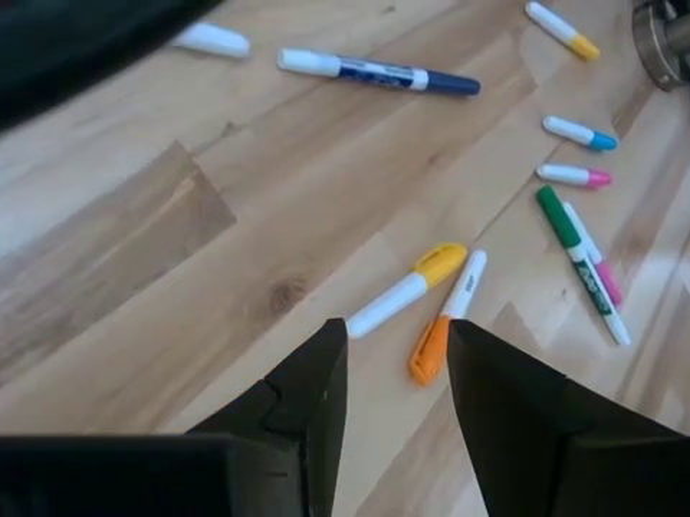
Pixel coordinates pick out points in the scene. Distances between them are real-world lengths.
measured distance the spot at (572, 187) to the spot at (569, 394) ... 0.32 metres
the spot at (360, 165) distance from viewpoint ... 0.24 metres
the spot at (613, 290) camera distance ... 0.33 metres
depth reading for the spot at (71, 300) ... 0.16 metres
